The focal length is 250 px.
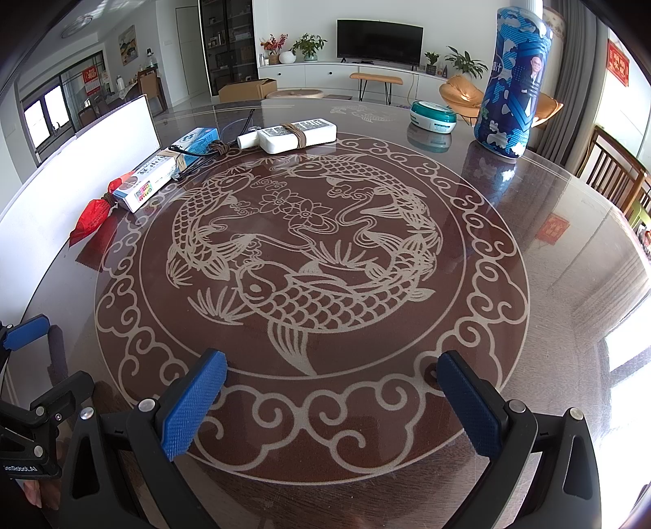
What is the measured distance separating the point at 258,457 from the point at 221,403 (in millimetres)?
31

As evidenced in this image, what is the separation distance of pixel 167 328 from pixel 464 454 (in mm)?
173

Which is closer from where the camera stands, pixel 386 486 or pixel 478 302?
pixel 386 486

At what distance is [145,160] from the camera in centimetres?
27.8

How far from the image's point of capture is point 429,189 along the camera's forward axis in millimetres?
203

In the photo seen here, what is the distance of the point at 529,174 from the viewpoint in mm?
253

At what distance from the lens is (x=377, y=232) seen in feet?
0.549

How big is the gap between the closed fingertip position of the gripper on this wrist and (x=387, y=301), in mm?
40

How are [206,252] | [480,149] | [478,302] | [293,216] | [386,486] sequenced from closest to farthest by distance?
[386,486] < [478,302] < [206,252] < [293,216] < [480,149]

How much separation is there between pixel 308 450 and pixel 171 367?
3.29 inches

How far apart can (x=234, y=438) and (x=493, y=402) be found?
107 mm

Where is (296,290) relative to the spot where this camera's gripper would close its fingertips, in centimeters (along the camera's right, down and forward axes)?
(-2.0, -3.1, 1.1)

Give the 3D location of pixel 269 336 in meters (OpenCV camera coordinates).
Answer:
(-0.031, 0.029, 0.123)

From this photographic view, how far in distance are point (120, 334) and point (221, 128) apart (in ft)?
1.112

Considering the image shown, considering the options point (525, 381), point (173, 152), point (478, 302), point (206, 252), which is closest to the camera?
point (525, 381)

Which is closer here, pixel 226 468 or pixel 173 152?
pixel 226 468

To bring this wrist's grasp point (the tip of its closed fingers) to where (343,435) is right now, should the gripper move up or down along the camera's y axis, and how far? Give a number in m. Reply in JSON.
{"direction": "down", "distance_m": 0.032}

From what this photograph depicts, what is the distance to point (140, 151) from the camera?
262 mm

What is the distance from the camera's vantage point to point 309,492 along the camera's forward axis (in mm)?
79

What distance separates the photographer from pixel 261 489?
78mm

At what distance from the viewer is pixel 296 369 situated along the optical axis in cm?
11.4

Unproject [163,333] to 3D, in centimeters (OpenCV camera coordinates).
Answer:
(-9.8, 3.1, 12.2)

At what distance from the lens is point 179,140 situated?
23.3 centimetres

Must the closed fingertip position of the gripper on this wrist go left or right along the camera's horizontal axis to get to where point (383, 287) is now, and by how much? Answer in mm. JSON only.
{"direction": "right", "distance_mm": 30}

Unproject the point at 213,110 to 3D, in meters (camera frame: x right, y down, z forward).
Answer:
(-0.252, -0.368, 0.408)

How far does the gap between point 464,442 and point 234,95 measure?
10.417ft

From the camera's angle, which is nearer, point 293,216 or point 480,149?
point 293,216
